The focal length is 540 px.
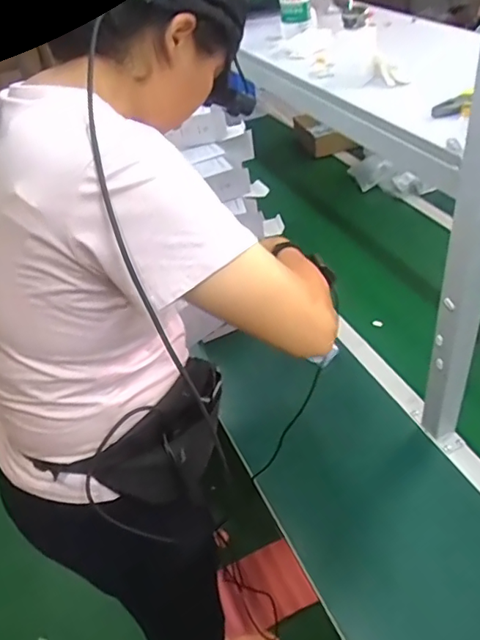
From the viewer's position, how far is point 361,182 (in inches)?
61.79

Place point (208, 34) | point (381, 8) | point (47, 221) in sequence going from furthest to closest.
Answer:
point (381, 8)
point (208, 34)
point (47, 221)

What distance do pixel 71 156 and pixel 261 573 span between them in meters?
1.266

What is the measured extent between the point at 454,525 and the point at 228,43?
0.747 m

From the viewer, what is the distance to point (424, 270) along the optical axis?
120.4cm

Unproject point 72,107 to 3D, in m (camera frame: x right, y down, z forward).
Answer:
(-0.169, -0.215, 0.545)

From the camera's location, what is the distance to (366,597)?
92.8 cm

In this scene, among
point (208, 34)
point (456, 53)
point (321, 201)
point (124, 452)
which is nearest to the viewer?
point (208, 34)

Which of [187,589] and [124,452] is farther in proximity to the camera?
[187,589]

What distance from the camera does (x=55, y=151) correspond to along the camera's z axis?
53.2cm

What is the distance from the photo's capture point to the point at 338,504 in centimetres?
95.3

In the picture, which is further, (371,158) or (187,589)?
(371,158)

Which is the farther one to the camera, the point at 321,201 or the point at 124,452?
the point at 321,201

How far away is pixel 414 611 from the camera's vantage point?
34.65 inches

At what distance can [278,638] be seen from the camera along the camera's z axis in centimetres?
133.2

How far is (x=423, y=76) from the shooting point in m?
1.153

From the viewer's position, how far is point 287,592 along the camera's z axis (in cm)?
136.9

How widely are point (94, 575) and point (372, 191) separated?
115.4 cm

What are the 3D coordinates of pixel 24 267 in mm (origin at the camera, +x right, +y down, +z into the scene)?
(-218, -53, 547)

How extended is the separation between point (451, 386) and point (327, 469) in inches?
10.44

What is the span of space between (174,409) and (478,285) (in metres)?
0.430

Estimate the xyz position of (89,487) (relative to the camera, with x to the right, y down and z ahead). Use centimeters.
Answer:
(-19.7, 21.8, 71.3)

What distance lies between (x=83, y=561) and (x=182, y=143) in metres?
0.881
